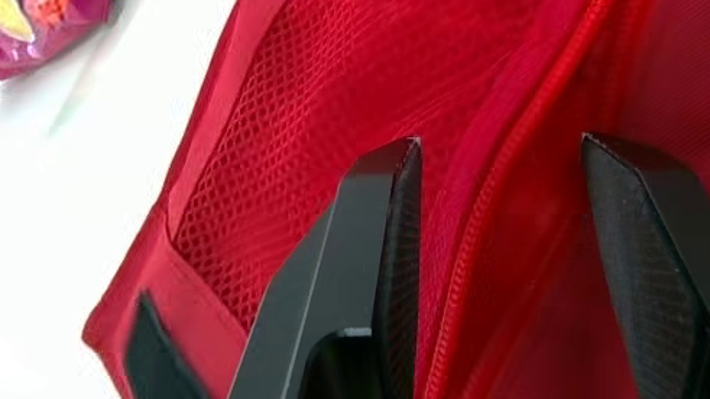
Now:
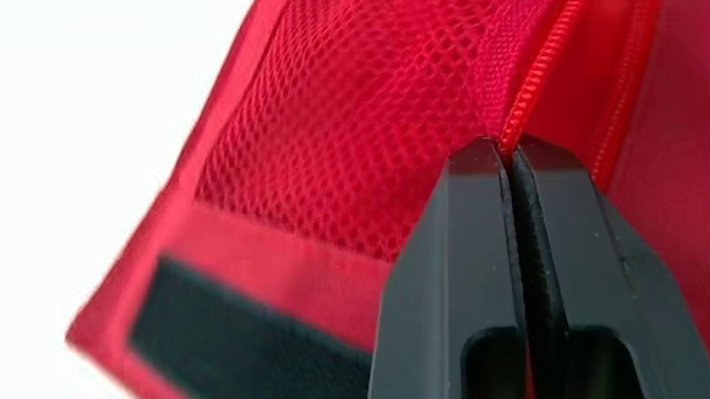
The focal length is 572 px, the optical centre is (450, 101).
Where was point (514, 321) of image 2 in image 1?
on the gripper
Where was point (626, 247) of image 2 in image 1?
on the gripper
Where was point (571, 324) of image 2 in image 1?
on the gripper
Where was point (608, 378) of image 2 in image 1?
on the gripper
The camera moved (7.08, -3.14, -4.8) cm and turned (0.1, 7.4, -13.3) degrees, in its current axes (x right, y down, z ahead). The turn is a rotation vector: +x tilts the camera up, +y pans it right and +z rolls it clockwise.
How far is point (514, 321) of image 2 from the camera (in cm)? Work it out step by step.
In image 1: it moves with the camera, so can't triangulate
Depth ≈ 5.8 cm
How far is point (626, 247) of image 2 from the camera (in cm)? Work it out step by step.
In image 1: it moves with the camera, so can't triangulate
Depth ≈ 6.6 cm
